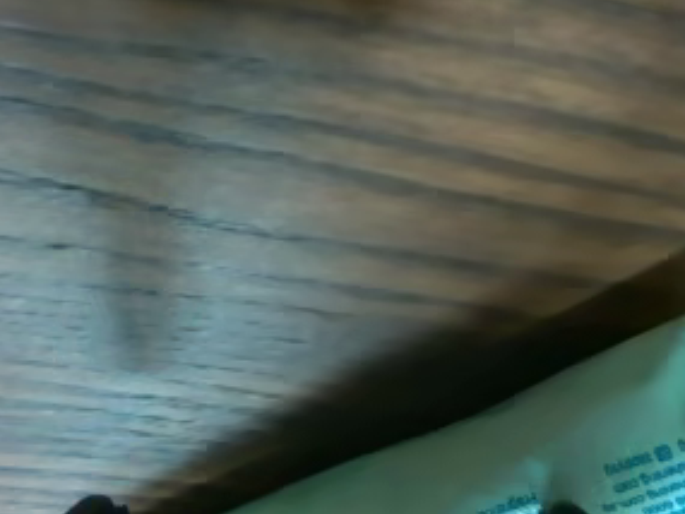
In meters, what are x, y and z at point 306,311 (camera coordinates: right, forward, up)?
(-0.005, 0.104, -0.007)

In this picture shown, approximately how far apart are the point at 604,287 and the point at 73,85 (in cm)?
7.1

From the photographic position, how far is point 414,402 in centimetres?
11.7

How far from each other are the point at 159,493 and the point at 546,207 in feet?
0.252

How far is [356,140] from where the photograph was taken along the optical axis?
3.48 inches

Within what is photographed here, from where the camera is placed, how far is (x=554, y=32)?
0.269 ft

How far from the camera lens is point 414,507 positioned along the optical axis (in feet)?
0.346

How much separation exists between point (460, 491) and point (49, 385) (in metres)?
0.058

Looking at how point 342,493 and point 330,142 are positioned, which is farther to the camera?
point 342,493

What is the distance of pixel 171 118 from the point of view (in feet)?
0.278

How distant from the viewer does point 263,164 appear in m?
0.089

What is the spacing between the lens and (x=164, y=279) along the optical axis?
0.324 ft

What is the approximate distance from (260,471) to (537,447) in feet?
0.152

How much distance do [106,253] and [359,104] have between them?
36 millimetres

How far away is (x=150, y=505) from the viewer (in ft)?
0.421

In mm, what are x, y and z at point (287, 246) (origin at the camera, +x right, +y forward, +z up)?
(-7, 97, 1)

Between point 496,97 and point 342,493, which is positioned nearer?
point 496,97

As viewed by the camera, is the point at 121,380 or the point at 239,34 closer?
the point at 239,34

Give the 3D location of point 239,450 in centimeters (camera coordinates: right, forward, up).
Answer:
(-1.6, 12.1, -3.0)

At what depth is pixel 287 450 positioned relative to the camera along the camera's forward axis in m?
0.122
